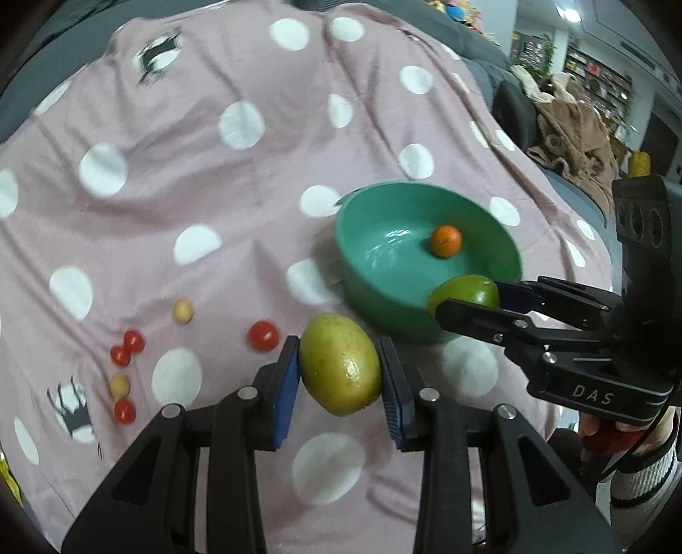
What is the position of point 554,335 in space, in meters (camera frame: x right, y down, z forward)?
(0.095, 0.025, 0.086)

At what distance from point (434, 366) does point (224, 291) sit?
0.25 meters

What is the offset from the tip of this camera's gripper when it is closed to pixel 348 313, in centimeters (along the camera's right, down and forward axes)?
(0.7, -0.1, 12.0)

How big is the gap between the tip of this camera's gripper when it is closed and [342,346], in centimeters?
3.4

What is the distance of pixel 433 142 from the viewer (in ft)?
1.41

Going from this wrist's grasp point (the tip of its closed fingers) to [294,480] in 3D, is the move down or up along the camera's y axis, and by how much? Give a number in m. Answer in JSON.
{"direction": "down", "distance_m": 0.132}

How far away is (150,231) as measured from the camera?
280mm

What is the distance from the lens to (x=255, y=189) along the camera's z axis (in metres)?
0.36

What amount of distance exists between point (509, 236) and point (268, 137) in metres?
0.35

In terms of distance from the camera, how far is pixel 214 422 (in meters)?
0.06

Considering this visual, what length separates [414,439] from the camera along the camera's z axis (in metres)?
0.06

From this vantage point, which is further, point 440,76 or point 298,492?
point 440,76

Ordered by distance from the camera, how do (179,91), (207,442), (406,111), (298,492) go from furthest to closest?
(406,111) > (179,91) > (298,492) > (207,442)

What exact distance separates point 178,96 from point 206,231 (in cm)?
19.6

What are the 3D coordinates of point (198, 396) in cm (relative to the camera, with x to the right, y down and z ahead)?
(-14.4, 11.8, 21.6)

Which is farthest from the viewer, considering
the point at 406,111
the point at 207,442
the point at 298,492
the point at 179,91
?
the point at 406,111

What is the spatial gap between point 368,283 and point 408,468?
152 mm

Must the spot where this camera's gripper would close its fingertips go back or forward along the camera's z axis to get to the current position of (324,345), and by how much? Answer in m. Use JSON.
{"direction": "back", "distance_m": 0.032}

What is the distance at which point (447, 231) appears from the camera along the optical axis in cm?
31.5

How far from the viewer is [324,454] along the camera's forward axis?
0.18m

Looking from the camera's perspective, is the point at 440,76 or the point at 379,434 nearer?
the point at 379,434

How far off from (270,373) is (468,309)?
0.327 feet

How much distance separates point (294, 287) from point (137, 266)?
0.716ft

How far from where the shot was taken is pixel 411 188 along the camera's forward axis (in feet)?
1.05

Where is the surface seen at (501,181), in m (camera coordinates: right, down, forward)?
(0.328, -0.199, 0.434)

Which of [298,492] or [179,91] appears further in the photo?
[179,91]

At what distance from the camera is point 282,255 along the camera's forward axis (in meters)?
0.29
